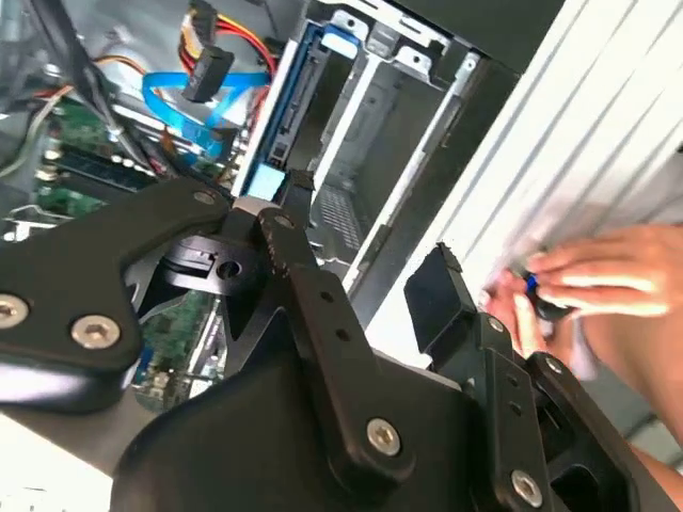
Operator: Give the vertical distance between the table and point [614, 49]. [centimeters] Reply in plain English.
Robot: Its height is 0.0 centimeters.
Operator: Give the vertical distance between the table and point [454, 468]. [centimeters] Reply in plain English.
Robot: Its height is 33.4 centimeters.
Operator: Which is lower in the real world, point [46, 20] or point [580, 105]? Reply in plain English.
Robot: Point [580, 105] is lower.
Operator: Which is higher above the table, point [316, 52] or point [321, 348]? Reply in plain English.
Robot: It's point [321, 348].
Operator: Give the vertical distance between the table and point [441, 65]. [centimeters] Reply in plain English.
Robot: Its height is 16.7 centimeters.
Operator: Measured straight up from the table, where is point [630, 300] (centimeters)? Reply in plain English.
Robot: Its height is 9.1 centimeters.
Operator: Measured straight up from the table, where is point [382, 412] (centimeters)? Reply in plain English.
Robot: It's 33.0 centimeters up.
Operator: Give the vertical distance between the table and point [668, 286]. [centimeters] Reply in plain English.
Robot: It's 9.5 centimeters up.
